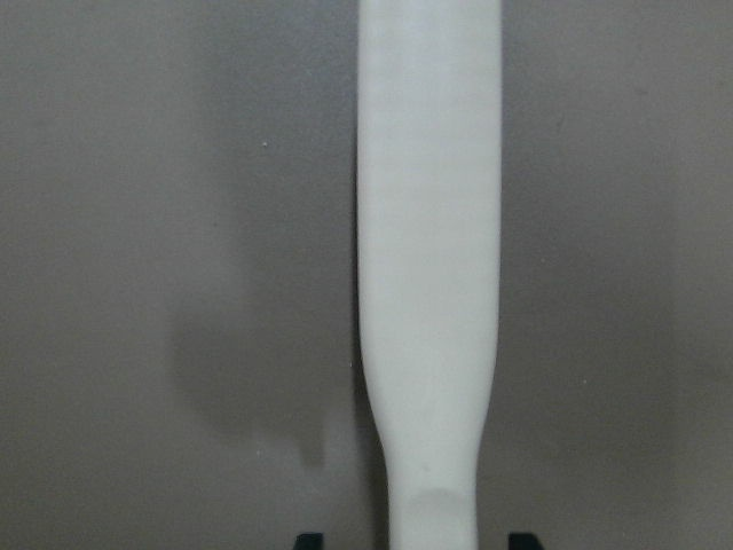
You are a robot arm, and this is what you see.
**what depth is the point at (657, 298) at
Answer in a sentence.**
From where the picture was taken, the point at (657, 298) is about 0.200 meters away.

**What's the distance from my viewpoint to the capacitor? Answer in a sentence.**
The camera can't see the capacitor from here.

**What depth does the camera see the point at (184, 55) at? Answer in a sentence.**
The camera sees the point at (184, 55) at a depth of 0.196 meters.

